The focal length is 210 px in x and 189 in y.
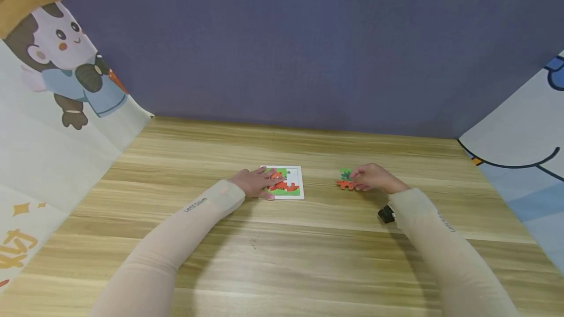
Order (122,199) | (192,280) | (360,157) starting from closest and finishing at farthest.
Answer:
1. (192,280)
2. (122,199)
3. (360,157)

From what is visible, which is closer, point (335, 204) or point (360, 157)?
point (335, 204)

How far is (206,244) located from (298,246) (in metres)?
0.184

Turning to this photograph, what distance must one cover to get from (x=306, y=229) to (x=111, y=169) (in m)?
0.508

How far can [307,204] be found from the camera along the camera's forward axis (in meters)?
0.476

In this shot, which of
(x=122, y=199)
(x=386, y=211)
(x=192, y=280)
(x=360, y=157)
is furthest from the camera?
(x=360, y=157)

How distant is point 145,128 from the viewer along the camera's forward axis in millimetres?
631

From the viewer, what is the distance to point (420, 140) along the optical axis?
655 mm

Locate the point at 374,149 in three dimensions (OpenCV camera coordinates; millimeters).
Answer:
(286, -32, 620)

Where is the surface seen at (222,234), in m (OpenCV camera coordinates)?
(-0.119, 0.175, 0.424)

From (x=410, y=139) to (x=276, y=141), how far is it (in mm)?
426

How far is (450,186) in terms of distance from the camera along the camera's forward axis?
1.772 feet

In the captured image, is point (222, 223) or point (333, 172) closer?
point (222, 223)

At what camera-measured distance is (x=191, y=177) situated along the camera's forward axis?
507 mm

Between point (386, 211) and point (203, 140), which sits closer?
point (386, 211)

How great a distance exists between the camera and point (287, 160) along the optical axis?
0.567 m

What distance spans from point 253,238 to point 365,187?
0.292m

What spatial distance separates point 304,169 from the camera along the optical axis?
551mm

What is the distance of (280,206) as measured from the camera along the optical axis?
0.468 metres

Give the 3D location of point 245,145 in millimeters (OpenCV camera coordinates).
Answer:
(-97, -44, 594)

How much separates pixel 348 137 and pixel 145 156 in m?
0.585

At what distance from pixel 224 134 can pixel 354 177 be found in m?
0.391

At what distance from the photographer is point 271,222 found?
444 millimetres
